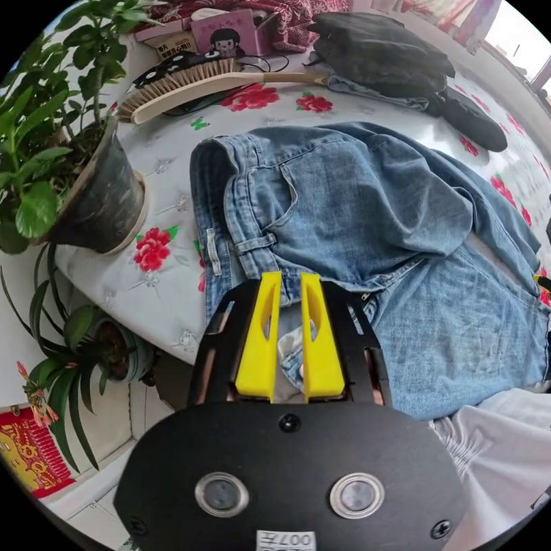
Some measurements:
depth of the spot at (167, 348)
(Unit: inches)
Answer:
12.2in
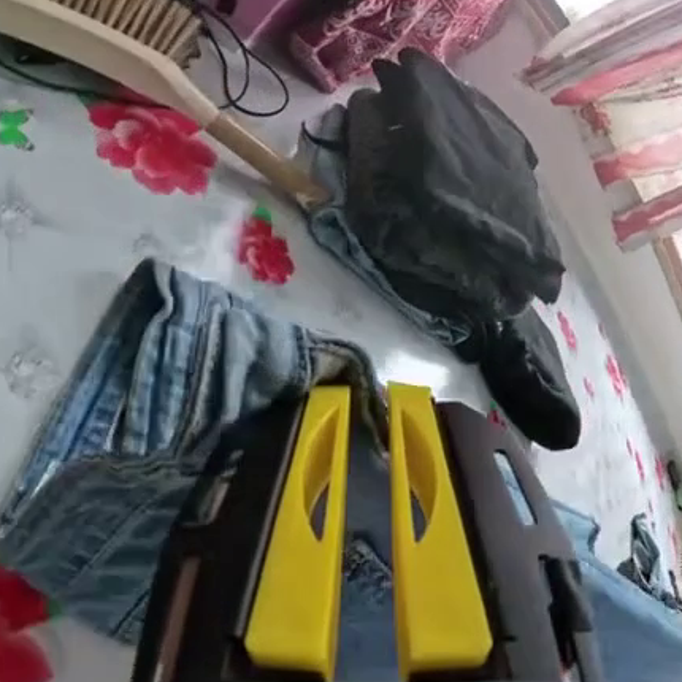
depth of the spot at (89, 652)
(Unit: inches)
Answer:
9.4in
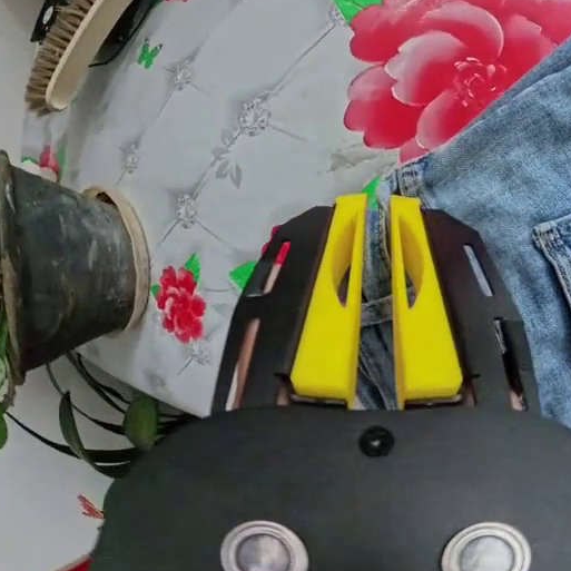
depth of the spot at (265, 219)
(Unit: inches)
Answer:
11.6in
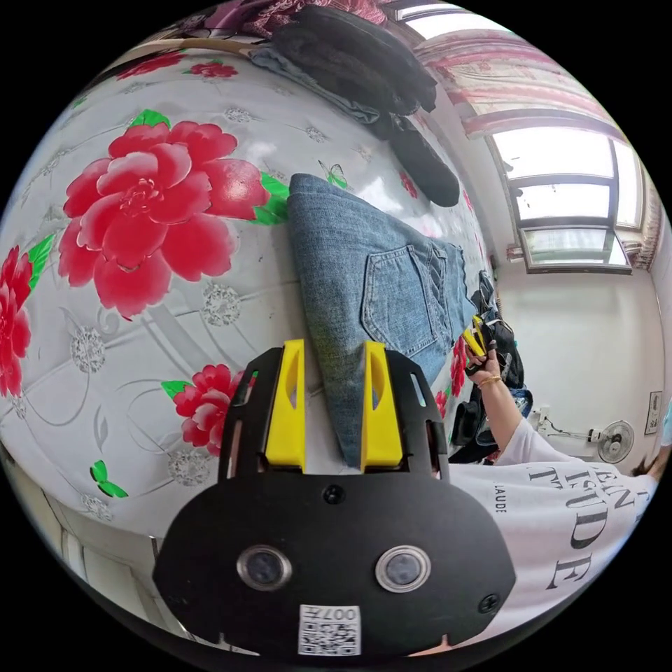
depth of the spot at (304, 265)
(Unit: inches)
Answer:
6.9in
